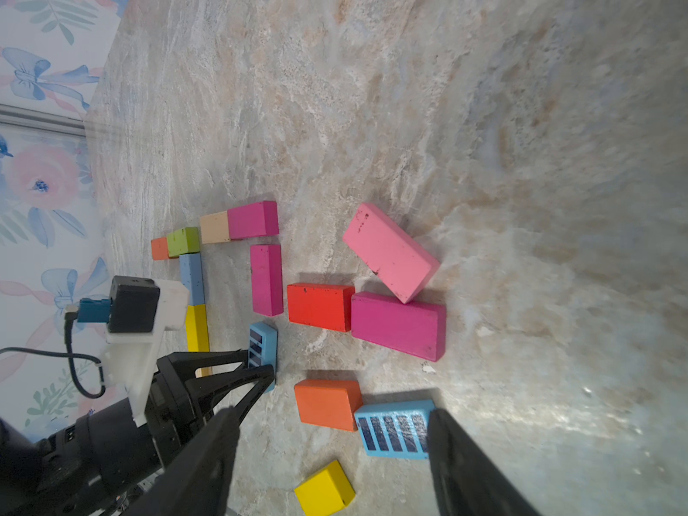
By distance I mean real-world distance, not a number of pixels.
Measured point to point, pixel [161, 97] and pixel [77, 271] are 51.3 centimetres apart.
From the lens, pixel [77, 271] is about 67.0 centimetres away.
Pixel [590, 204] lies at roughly 13.6 centimetres from the camera.
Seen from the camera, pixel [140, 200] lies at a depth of 48.9 centimetres.
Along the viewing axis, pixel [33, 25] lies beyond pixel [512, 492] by 41.5 centimetres.
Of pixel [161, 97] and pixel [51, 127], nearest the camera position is pixel [161, 97].
